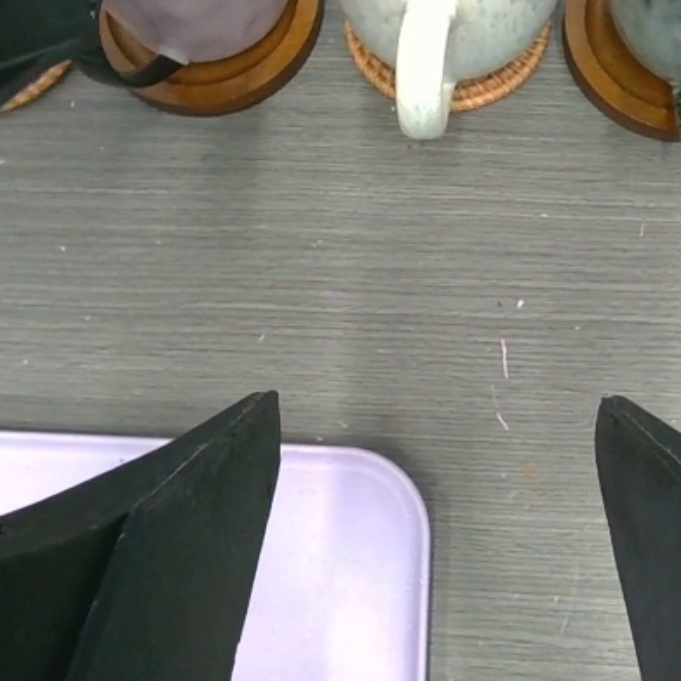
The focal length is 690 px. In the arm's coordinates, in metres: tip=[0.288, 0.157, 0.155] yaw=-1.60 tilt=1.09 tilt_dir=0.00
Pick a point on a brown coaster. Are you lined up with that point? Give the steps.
Brown coaster: pixel (631, 94)
Spot straight below the gripper: (457, 442)
Error right in the image ~ 0.077 m
Error up in the image ~ 0.149 m
Image right, in the arm's axes = (cos(yaw), sin(yaw)) = (cos(-1.60), sin(-1.60)) = (-0.029, -1.000)
Image up, in the arm's axes = (-sin(yaw), cos(yaw)) = (1.000, -0.029)
Move = error right * image right + error up * image up = 0.077 * (-0.029, -1.000) + 0.149 * (1.000, -0.029) = (0.147, -0.081) m
Target = tip + move = (0.288, 0.157) + (0.147, -0.081) = (0.435, 0.076) m
Length of the move = sqrt(0.147**2 + (-0.081)**2) = 0.168 m
Lined up (within 0.02 m)? 0.168 >= 0.02, so no
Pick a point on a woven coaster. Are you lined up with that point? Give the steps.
Woven coaster: pixel (486, 89)
Spot straight below the gripper: (457, 442)
Error right in the image ~ 0.013 m
Error up in the image ~ 0.156 m
Image right, in the arm's axes = (cos(yaw), sin(yaw)) = (cos(-1.60), sin(-1.60)) = (-0.029, -1.000)
Image up, in the arm's axes = (-sin(yaw), cos(yaw)) = (1.000, -0.029)
Move = error right * image right + error up * image up = 0.013 * (-0.029, -1.000) + 0.156 * (1.000, -0.029) = (0.156, -0.018) m
Target = tip + move = (0.288, 0.157) + (0.156, -0.018) = (0.444, 0.139) m
Length of the move = sqrt(0.156**2 + (-0.018)**2) = 0.157 m
Lined up (within 0.02 m)? 0.157 >= 0.02, so no
